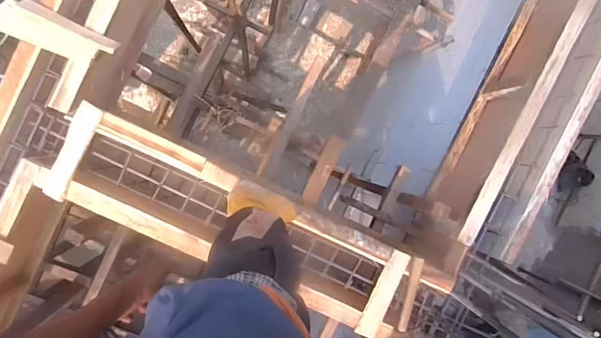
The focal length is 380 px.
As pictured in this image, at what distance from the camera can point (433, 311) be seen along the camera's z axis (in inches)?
63.08

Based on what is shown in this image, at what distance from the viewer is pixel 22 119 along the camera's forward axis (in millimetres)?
1269

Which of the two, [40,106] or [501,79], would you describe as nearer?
[40,106]

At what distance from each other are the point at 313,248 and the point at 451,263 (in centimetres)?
53.3

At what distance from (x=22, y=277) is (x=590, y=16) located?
241.5cm

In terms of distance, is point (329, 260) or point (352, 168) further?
point (352, 168)

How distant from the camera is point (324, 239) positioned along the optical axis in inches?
55.83

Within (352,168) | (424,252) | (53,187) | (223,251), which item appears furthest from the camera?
(352,168)

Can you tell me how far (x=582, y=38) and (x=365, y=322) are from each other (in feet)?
4.259

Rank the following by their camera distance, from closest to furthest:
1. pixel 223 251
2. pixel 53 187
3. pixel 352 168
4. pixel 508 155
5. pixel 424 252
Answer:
pixel 223 251
pixel 53 187
pixel 508 155
pixel 424 252
pixel 352 168

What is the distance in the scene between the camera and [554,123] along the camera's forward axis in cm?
145.0

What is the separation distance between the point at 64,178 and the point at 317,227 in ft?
2.948

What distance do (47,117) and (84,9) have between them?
15.57 inches

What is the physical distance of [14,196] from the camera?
1.255m

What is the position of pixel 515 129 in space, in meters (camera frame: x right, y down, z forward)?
(0.759, -0.140, 1.401)

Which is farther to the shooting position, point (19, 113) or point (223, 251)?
point (19, 113)

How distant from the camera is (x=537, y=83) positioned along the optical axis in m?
1.423

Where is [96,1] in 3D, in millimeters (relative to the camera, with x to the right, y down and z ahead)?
(-688, -562, 1249)

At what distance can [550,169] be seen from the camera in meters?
1.466

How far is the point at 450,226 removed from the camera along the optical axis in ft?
4.840

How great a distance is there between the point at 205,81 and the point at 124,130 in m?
1.498

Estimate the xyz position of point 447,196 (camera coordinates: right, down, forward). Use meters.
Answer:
(0.599, 0.114, 1.608)

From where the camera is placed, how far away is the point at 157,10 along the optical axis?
1609 mm
